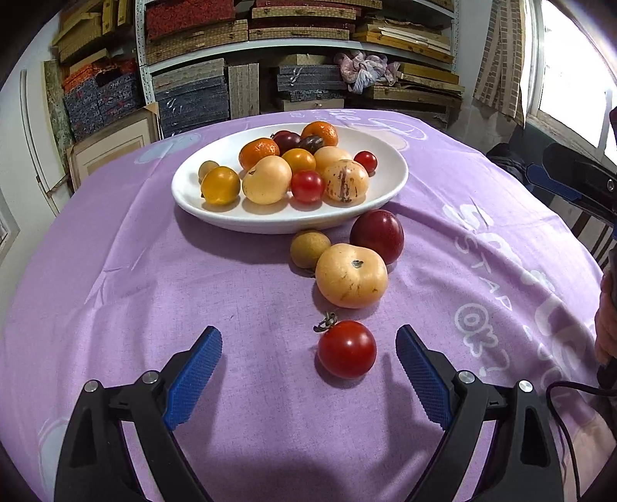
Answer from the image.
For the red cherry tomato located at (346, 348), is its width over 7 centimetres? Return a boolean.
Answer: false
Find the distance between the white plate located at (393, 170) and the small brown fruit located at (309, 248). (Unit: cm) Number only.
Answer: 14.9
how far away is the pale yellow fruit located at (351, 275) from the camera in this shot
(Unit: cm) Number only.
Answer: 13.4
Depth estimate for the dark red plum located at (376, 236), please. (Unit: cm) Number only.
Answer: 15.5
Which is farther from the spot the photo was taken from, the small brown fruit located at (309, 248) or the white plate located at (393, 170)?
Answer: white plate
Estimate depth: the red cherry tomato located at (346, 348). (Unit: cm) Number only.
Answer: 10.8
